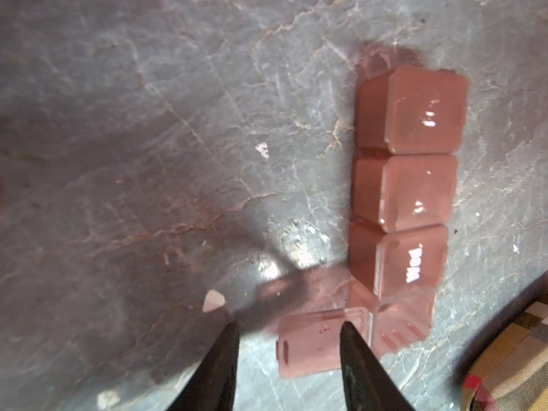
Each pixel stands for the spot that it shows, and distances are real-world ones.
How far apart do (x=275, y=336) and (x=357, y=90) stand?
0.358 ft

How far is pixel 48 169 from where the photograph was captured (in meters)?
0.071

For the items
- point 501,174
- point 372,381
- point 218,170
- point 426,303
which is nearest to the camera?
point 372,381

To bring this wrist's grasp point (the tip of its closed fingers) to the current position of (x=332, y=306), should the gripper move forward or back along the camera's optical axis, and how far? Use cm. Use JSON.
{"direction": "forward", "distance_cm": 2.1}

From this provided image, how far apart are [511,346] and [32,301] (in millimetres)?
272

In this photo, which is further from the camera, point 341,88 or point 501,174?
point 501,174

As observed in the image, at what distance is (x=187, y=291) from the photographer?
91 mm

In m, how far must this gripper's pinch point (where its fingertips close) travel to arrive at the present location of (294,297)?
0.017

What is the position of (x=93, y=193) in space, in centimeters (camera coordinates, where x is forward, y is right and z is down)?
(7.6, -5.5, -0.4)

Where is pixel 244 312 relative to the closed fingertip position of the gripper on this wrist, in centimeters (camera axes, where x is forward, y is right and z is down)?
(0.6, -1.8, -0.8)

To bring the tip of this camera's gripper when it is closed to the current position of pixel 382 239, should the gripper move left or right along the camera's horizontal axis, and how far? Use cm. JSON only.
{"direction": "right", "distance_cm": 3.7}

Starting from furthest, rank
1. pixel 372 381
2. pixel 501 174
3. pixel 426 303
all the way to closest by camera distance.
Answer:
pixel 501 174 → pixel 426 303 → pixel 372 381

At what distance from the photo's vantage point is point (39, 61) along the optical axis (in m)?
0.066

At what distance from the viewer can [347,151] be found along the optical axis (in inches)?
3.96

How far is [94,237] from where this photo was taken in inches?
3.08

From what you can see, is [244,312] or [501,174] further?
[501,174]

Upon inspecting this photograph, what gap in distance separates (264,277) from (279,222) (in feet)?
0.077

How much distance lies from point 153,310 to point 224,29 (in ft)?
0.312

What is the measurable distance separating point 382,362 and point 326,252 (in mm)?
85

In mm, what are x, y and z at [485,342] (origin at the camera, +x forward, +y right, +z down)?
(174, 170, 103)

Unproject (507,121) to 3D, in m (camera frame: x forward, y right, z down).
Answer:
(0.132, 0.143, -0.048)

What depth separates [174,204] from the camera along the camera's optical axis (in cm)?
8.3

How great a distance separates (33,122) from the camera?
6.8 centimetres

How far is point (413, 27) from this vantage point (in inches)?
3.90

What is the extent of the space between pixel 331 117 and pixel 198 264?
0.077m

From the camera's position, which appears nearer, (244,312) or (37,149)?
(37,149)

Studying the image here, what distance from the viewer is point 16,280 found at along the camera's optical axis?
0.074 m
